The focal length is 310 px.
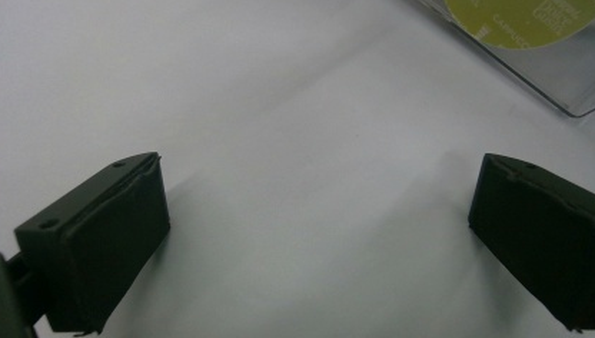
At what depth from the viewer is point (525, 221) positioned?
0.226 ft

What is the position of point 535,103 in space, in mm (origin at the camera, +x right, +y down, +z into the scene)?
(87, -24, 112)

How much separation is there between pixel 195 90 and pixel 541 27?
117 millimetres

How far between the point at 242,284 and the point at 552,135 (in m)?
0.115

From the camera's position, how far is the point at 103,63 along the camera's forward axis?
11.8 cm

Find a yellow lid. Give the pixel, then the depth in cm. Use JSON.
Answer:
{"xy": [524, 19], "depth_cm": 10.0}

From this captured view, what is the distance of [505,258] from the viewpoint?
0.245 ft

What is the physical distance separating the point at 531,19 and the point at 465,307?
0.092 meters

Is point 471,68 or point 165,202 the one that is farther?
point 471,68

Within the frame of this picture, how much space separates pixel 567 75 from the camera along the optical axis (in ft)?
0.383

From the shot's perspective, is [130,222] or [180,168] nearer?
[130,222]

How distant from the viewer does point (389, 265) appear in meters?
0.089

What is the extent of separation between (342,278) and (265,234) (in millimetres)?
26

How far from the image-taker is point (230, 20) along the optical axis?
12.7 cm

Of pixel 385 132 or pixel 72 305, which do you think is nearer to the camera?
pixel 72 305

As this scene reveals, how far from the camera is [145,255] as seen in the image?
0.242 feet

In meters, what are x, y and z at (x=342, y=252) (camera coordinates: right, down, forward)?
(0.013, 0.024, 0.090)

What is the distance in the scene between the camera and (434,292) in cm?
8.6
